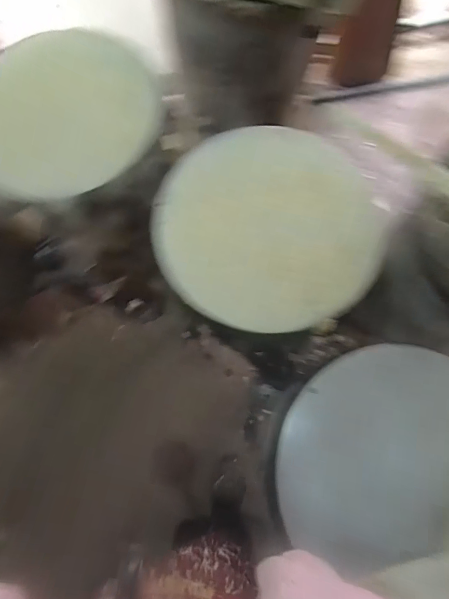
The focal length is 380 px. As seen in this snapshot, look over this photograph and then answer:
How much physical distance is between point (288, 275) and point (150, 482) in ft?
3.444

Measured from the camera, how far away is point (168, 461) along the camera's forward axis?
1.374 m

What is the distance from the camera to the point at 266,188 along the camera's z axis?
0.654m

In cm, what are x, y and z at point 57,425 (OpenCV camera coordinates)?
(-60.7, 45.8, 139.0)

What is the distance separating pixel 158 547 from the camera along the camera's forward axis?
129.4 centimetres

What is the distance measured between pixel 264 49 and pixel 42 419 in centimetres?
136.4

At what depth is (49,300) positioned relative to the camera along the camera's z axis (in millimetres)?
1440

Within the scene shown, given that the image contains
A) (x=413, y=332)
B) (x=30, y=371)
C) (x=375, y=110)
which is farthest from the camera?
(x=375, y=110)

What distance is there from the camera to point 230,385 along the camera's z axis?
139.8 centimetres

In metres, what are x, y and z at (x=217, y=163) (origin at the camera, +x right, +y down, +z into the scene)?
(-0.012, -0.236, 0.657)

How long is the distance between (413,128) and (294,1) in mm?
1447

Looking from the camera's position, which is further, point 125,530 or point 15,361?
point 15,361

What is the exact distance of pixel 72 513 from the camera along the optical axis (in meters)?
1.291

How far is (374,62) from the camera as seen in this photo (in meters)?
1.715

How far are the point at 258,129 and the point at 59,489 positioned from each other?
4.310ft

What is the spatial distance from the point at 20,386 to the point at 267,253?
1.208m

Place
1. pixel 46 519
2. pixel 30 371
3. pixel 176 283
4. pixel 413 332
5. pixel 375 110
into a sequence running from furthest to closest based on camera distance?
pixel 375 110 > pixel 30 371 > pixel 46 519 > pixel 413 332 > pixel 176 283

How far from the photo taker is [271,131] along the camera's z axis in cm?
68.0

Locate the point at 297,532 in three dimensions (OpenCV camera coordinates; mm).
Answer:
(104, 330, 542)

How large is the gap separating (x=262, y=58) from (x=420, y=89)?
5.059 feet

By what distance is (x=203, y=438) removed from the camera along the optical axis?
1394 mm

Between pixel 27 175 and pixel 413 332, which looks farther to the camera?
pixel 413 332

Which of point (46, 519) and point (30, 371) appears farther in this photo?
point (30, 371)
